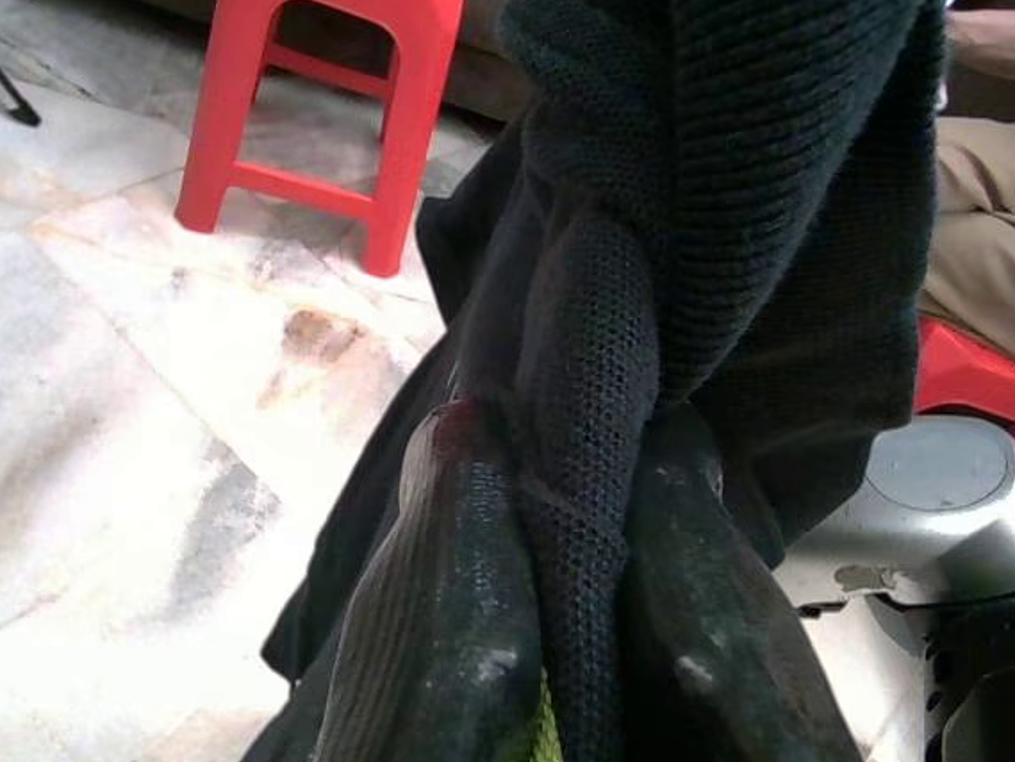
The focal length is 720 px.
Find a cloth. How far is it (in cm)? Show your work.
Pixel: (989, 286)
Edges: (987, 120), (987, 341)
Size in pixels = 341 - 120 = 221 px
Actual size ≈ 26.4 cm
Distance = focal length · actual size / size in pixels = 720 · 26.4 / 221 = 86.0 cm
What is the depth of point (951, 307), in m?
0.87
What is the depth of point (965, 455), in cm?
27.2
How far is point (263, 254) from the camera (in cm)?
106.5
